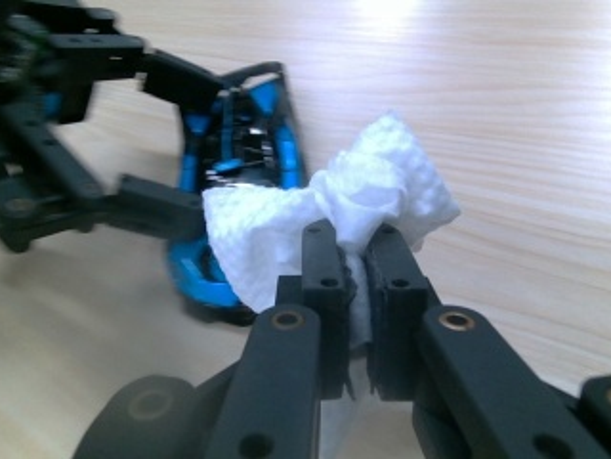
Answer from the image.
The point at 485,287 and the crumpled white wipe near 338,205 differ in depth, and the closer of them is the crumpled white wipe near 338,205.
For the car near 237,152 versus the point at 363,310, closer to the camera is the point at 363,310.
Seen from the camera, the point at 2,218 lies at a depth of 13 centimetres.
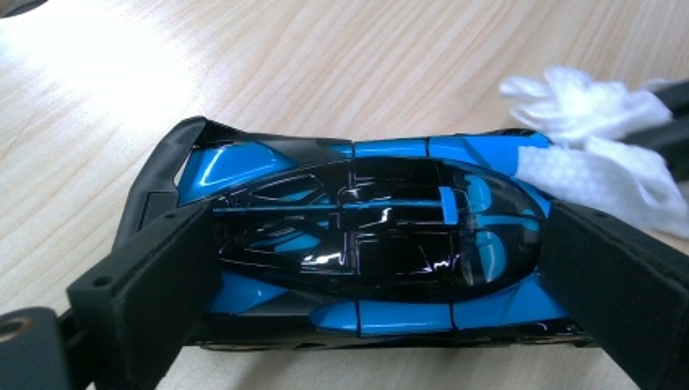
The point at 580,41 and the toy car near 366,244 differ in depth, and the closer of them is the toy car near 366,244.
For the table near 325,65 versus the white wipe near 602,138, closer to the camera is the white wipe.
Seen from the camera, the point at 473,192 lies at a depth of 10 centimetres.
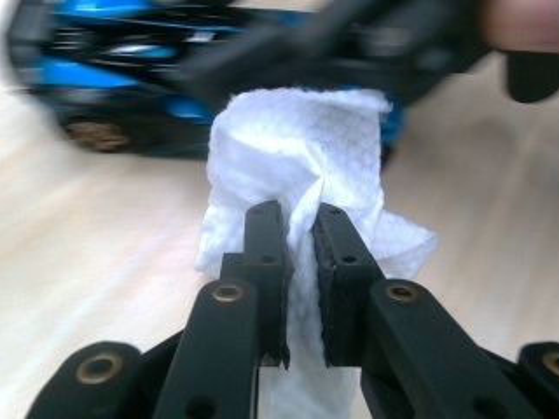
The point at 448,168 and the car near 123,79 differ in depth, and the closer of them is the car near 123,79.
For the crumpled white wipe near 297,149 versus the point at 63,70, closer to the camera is the crumpled white wipe near 297,149.
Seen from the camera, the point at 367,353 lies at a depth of 7 centimetres.
